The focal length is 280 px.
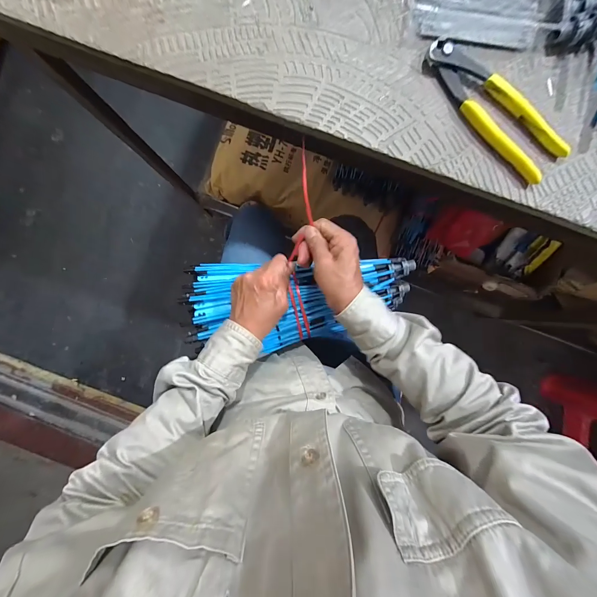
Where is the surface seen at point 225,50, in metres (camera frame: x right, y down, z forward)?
(-0.074, -0.251, 0.281)

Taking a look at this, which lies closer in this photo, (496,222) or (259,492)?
(259,492)

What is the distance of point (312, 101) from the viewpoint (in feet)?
0.917

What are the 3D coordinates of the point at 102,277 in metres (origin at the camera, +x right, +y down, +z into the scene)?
(-0.742, -0.080, 1.046)

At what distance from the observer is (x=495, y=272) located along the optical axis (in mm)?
837

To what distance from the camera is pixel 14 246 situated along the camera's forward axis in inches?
40.08

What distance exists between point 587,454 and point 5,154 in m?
1.679

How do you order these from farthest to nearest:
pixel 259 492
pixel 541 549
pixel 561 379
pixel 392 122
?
1. pixel 561 379
2. pixel 392 122
3. pixel 259 492
4. pixel 541 549

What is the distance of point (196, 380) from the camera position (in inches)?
11.47

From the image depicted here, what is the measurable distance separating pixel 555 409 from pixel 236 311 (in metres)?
1.146

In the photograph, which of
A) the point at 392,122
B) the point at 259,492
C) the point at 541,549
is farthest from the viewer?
the point at 392,122

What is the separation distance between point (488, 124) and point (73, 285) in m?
1.291

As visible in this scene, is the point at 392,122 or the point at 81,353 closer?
the point at 392,122

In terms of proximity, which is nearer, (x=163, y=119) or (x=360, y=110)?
(x=360, y=110)

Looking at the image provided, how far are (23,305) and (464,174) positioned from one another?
1.406 meters

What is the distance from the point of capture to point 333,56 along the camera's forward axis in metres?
0.280

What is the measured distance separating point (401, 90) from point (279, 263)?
218 mm

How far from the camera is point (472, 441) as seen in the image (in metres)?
0.238

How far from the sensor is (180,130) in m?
1.132

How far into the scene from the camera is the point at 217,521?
0.536 feet

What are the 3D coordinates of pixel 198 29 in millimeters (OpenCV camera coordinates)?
(-102, -272, 280)

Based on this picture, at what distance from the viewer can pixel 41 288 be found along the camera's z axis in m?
1.032

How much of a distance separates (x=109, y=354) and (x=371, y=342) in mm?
1069
